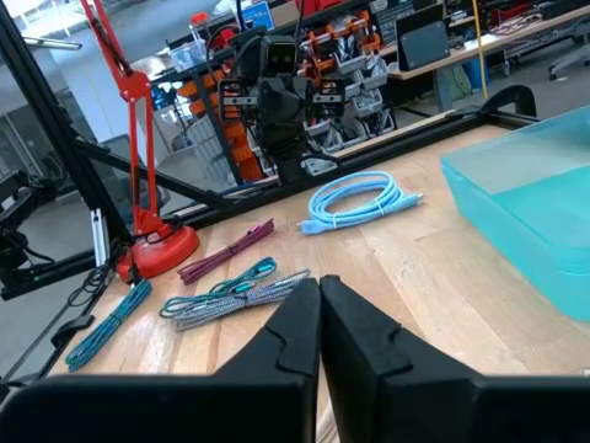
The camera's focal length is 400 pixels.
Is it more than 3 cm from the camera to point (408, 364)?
Yes
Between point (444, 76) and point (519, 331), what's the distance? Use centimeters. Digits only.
260.8
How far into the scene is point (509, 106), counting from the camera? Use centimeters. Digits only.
73.8
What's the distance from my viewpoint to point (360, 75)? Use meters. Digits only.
2.292
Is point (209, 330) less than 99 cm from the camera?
Yes
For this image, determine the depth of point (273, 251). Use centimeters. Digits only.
56.2
